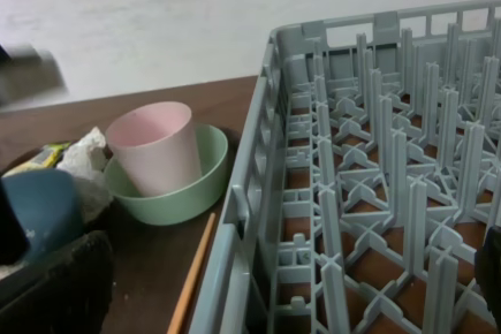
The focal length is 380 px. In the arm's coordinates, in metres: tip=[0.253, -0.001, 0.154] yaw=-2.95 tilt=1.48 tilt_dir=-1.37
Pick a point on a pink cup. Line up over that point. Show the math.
Pink cup: at (168, 157)
Where the gripper would land: below the picture
Error right in the picture ≈ -0.116 m
Error up in the picture ≈ 0.190 m
Picture right, in the arm's axes = (cos(yaw), sin(yaw)) = (cos(-2.95), sin(-2.95)) = (-0.982, -0.190)
Picture up, in the arm's axes = (-sin(yaw), cos(yaw)) = (0.190, -0.982)
Move = error right × picture right + error up × picture up = -0.116 × (-0.982, -0.190) + 0.190 × (0.190, -0.982) = (0.150, -0.165) m
Goal = tip + move = (0.253, -0.001) + (0.150, -0.165) = (0.403, -0.166) m
Distance to move = √(0.150² + (-0.165)²) = 0.223 m
Lined up already (within 0.02 m)? 0.223 ≥ 0.02, so no
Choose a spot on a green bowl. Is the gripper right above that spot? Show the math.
Green bowl: at (168, 209)
Where the gripper would land: below the picture
Error right in the picture ≈ -0.125 m
Error up in the picture ≈ 0.174 m
Picture right, in the arm's axes = (cos(yaw), sin(yaw)) = (cos(-2.95), sin(-2.95)) = (-0.982, -0.190)
Picture up, in the arm's axes = (-sin(yaw), cos(yaw)) = (0.190, -0.982)
Move = error right × picture right + error up × picture up = -0.125 × (-0.982, -0.190) + 0.174 × (0.190, -0.982) = (0.156, -0.147) m
Goal = tip + move = (0.253, -0.001) + (0.156, -0.147) = (0.409, -0.148) m
Distance to move = √(0.156² + (-0.147)²) = 0.214 m
Lined up (within 0.02 m)? 0.214 ≥ 0.02, so no
